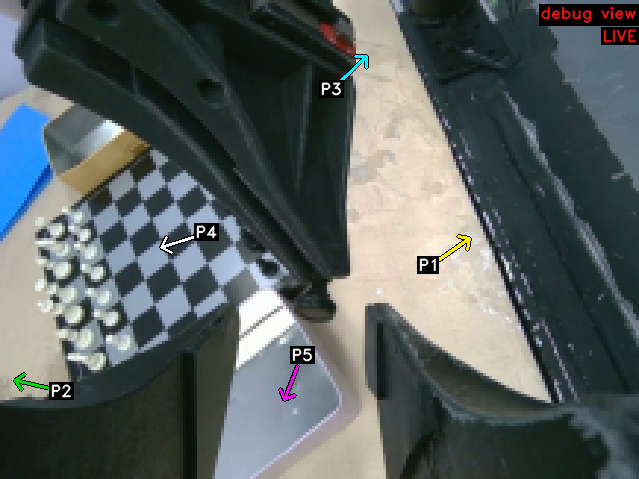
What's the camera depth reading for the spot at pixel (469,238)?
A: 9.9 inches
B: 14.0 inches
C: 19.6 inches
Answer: B
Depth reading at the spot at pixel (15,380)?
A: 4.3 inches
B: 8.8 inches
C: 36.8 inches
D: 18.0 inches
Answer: D
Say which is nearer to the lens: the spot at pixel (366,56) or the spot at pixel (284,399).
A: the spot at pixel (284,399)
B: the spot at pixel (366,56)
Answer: A
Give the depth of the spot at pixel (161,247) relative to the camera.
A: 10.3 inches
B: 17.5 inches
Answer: B
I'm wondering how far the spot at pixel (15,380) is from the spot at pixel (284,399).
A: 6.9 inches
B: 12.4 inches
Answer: B
